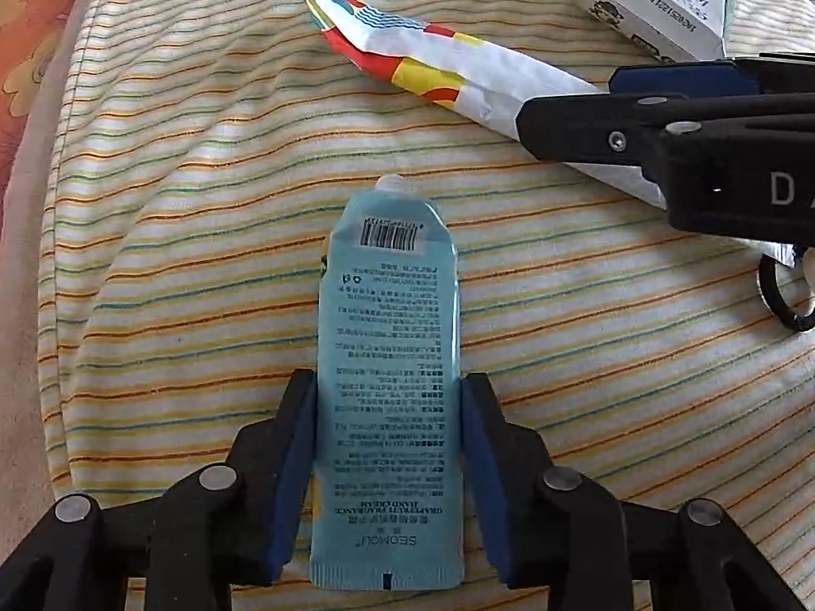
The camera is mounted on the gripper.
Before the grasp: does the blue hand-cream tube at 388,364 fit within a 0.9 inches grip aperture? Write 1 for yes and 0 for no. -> 0
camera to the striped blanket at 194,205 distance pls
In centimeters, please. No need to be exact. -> About 15 centimeters.
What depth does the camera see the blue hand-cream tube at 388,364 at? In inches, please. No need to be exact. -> Looks like 5 inches.
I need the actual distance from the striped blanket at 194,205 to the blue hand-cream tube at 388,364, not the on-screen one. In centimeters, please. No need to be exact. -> ~8 centimeters
